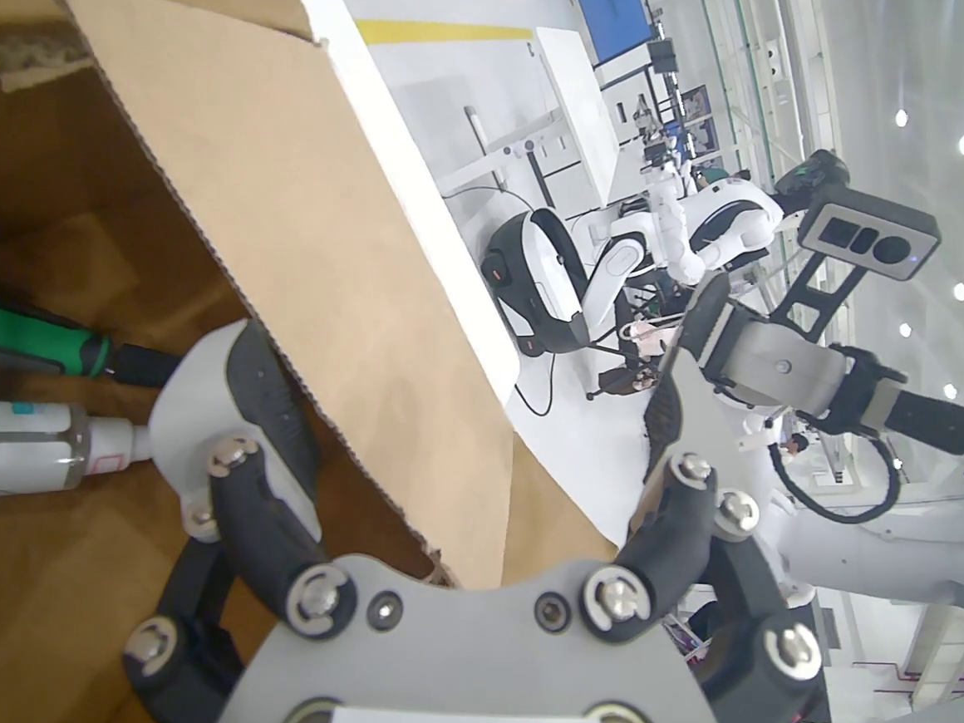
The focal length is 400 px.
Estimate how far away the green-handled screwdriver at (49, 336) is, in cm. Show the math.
Physical size ~ 2.7 cm
Opposite edges: (39, 372), (55, 317)
Size in the image = sqrt((55 - 39)**2 + (372 - 317)**2) = 57 px
Depth = focal length * physical size / size in the image = 400 * 2.7 / 57 = 18.9 cm
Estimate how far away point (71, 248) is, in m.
0.201
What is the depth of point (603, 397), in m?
3.195
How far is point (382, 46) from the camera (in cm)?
163.9
